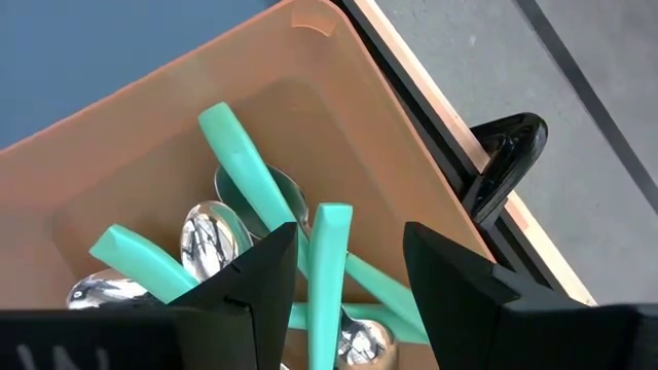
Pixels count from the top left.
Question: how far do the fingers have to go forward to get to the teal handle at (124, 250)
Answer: 4.1 cm.

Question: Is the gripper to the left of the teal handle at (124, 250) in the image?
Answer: No.

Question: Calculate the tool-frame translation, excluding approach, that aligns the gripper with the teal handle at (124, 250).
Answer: Left: 10.7 cm; down: 2.9 cm.

